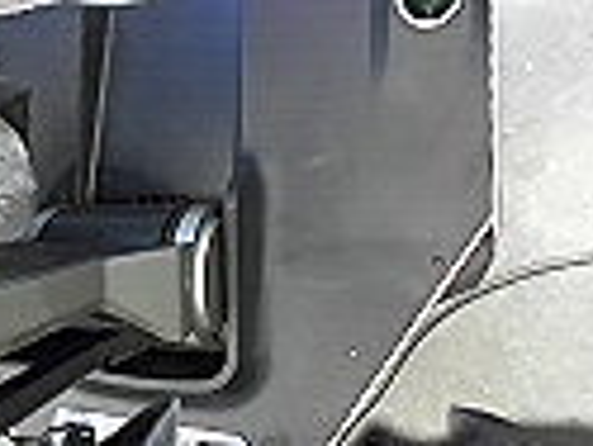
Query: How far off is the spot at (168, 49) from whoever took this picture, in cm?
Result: Its depth is about 49.5 cm.
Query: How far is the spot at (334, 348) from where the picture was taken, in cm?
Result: Estimated at 45.6 cm.
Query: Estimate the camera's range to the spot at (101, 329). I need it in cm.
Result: Roughly 25.6 cm.
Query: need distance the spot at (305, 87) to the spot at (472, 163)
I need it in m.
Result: 0.197 m
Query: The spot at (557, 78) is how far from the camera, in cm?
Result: 59.6 cm, roughly.
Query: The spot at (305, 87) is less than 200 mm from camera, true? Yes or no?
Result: No.
